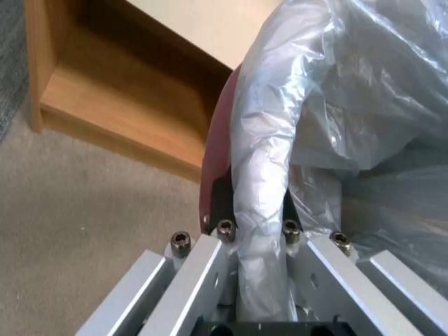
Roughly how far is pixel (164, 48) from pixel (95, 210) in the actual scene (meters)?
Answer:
about 0.386 m
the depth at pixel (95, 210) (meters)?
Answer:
about 0.434 m
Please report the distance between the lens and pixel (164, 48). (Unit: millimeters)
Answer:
about 642 mm
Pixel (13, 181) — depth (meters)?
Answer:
about 0.384 m
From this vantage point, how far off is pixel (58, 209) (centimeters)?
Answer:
about 40.2 cm
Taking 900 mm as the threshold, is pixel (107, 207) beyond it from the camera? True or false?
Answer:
false
